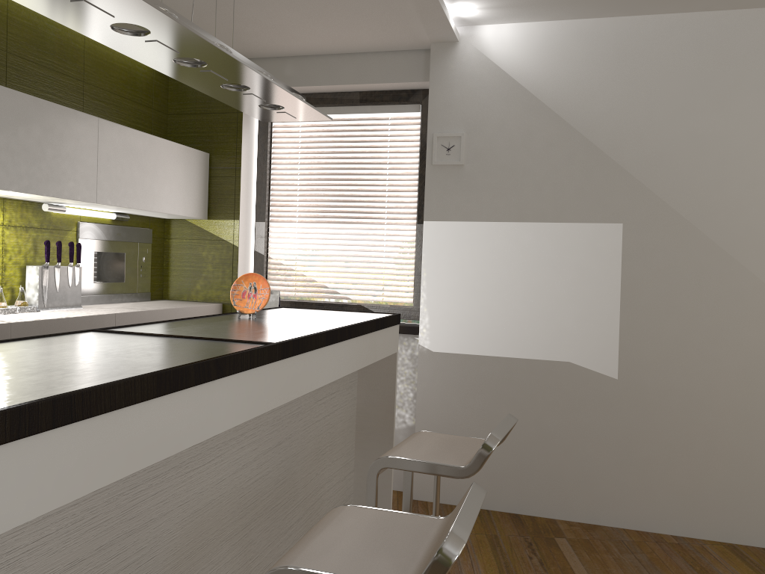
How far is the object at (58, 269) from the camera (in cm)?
334.9
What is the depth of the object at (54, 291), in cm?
339.0
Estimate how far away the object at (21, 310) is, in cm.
319.7
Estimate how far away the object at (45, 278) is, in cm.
327.4
